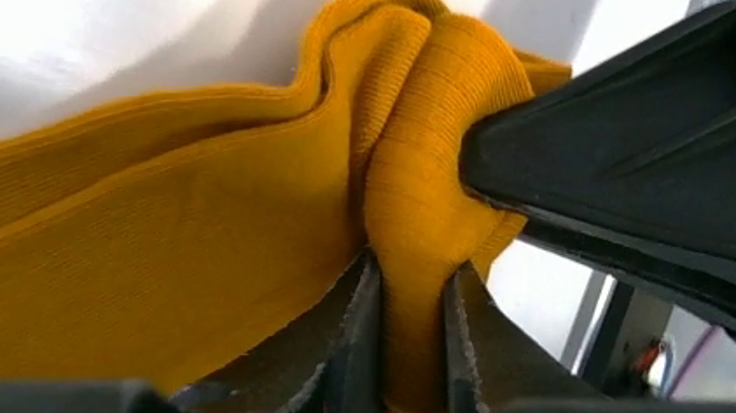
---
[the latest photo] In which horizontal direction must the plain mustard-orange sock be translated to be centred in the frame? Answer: Right.
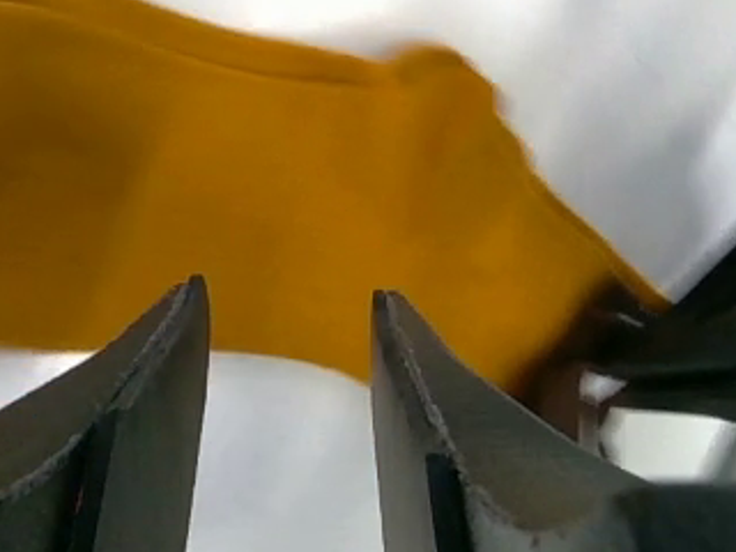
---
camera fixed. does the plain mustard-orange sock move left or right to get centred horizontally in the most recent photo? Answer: Right.
